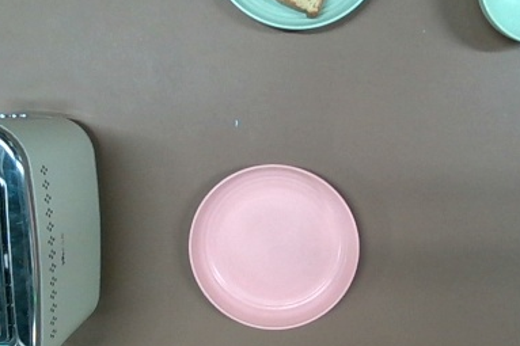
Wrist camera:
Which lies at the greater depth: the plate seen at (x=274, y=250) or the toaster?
the plate
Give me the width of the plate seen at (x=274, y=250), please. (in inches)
7.9in
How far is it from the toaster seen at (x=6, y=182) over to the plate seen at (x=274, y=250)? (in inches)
11.9in
